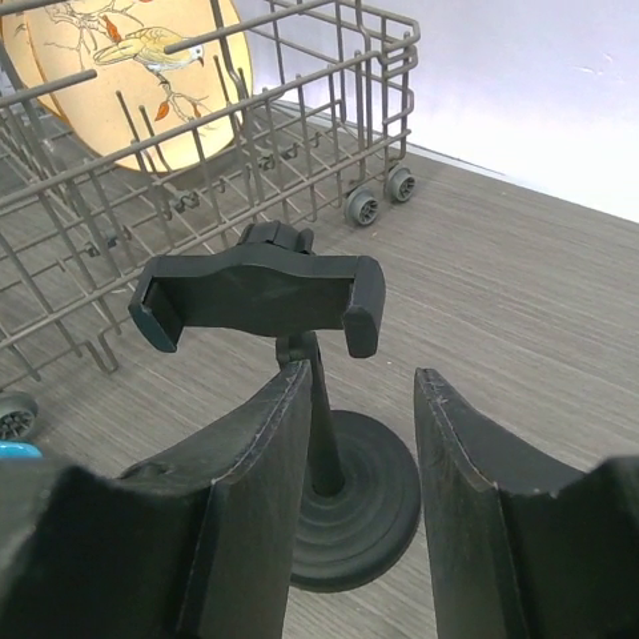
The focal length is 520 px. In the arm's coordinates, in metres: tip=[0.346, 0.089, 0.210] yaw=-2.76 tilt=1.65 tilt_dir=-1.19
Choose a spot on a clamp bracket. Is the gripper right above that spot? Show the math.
Clamp bracket: at (254, 296)
Going straight down, the gripper lands at: (370, 596)
Gap right in the image ≈ -0.034 m
Gap up in the image ≈ 0.029 m
Image right, in the arm's axes = (cos(yaw), sin(yaw)) = (cos(-2.76), sin(-2.76)) = (-0.928, -0.372)
Image up, in the arm's axes = (-sin(yaw), cos(yaw)) = (0.372, -0.928)
Move = gap right × image right + gap up × image up = -0.034 × (-0.928, -0.372) + 0.029 × (0.372, -0.928) = (0.042, -0.014) m
Goal = tip + move = (0.346, 0.089) + (0.042, -0.014) = (0.388, 0.075) m
Length of the move = √(0.042² + (-0.014)²) = 0.044 m
Lined up (within 0.02 m)? 0.044 ≥ 0.02, so no
